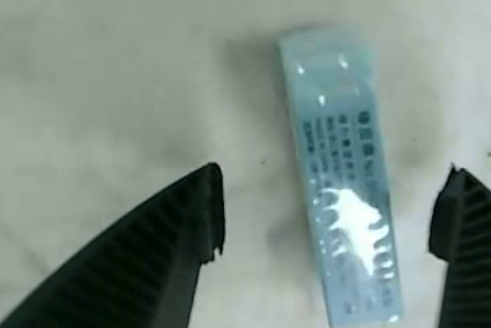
### Length of the small light-blue packet seen at <326, 62> (longest side)? Give it in centimetres. Format: JSON
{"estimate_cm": 6}

